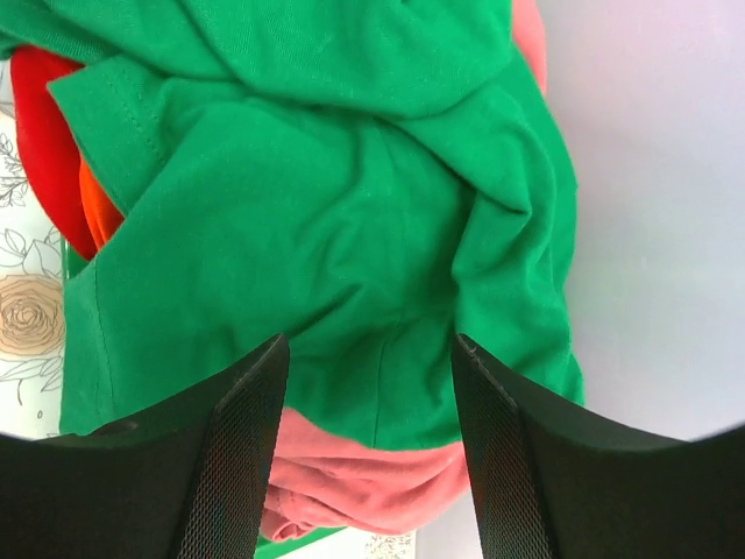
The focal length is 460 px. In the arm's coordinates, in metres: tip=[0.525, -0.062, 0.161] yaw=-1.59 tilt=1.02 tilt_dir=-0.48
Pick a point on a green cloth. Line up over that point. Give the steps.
Green cloth: at (340, 175)
Going straight down, the gripper lands at: (345, 339)
Error right in the image ≈ -0.008 m
Error up in the image ≈ 0.055 m
Image right, in the arm's axes = (cos(yaw), sin(yaw)) = (cos(-1.59), sin(-1.59)) = (-0.019, -1.000)
Image up, in the arm's axes = (-sin(yaw), cos(yaw)) = (1.000, -0.019)
Move = error right × image right + error up × image up = -0.008 × (-0.019, -1.000) + 0.055 × (1.000, -0.019) = (0.055, 0.007) m
Goal = tip + move = (0.525, -0.062) + (0.055, 0.007) = (0.580, -0.055) m
Distance to move = √(0.055² + 0.007²) = 0.055 m
Lined up before the move (within 0.02 m)? 0.055 ≥ 0.02, so no
